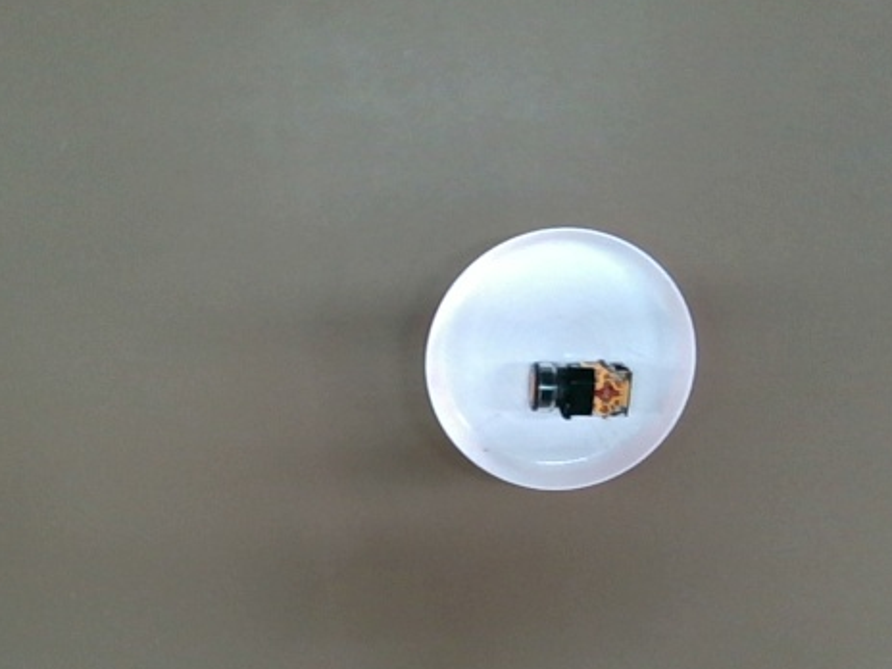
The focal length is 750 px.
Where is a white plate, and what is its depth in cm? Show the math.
Position in the image: (558, 293)
Opposite edges: (425, 359), (694, 359)
Size in the image = 694 - 425 = 269 px
Real size: about 18.6 cm
Distance from the camera = focal length * real size / size in the image = 750 * 18.6 / 269 = 51.9 cm
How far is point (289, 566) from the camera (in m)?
0.595
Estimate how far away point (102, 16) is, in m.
0.475
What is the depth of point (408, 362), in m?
0.538
